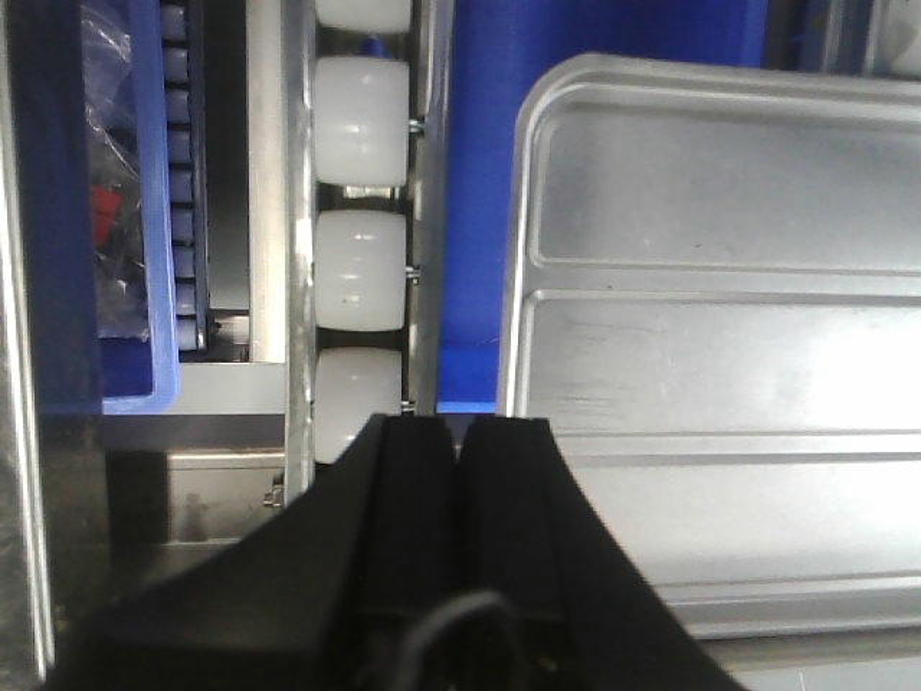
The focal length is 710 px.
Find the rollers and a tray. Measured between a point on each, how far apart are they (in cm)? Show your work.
Rollers: pixel (359, 274), depth ≈ 17.8 cm
Tray: pixel (721, 362), depth ≈ 18.1 cm
Offset across the image ≈ 9.4 cm
Depth offset = 18.1 - 17.8 = 0.3 cm
Distance = √(offset across the image² + depth offset²) = √(9.4² + 0.3²) = 9.4 cm
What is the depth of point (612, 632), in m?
0.067
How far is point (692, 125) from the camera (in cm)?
16.1
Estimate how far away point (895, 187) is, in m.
0.172
